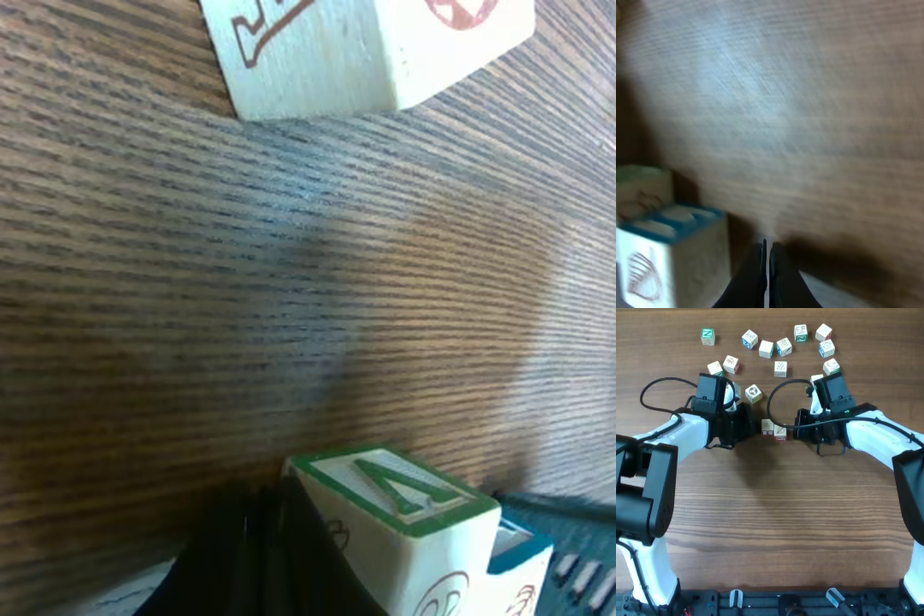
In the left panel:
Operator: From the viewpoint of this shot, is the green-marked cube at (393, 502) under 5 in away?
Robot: yes
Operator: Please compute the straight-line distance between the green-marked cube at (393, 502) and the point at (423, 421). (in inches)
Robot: 1.7 in
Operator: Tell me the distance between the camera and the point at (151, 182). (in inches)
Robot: 2.9 in
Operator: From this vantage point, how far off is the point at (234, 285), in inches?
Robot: 3.4 in
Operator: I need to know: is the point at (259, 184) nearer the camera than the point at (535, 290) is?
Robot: yes
